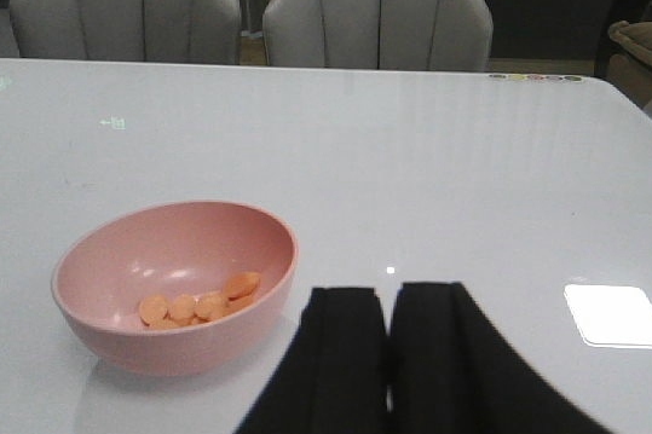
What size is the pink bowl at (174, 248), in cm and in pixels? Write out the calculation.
Real size ≈ 12.1 cm
Edges: (55, 298), (290, 279)
Apparent size = √((290 − 55)² + (298 − 279)²) = 236 px
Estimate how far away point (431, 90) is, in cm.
83.2
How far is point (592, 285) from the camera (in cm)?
43.6
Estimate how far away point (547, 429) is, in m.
0.07
